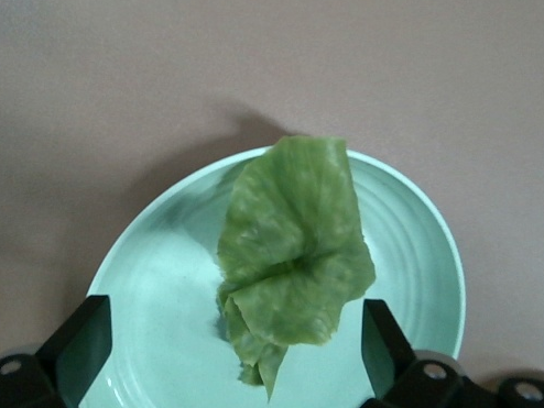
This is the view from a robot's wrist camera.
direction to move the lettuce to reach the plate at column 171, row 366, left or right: left
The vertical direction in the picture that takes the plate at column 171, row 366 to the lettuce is up.
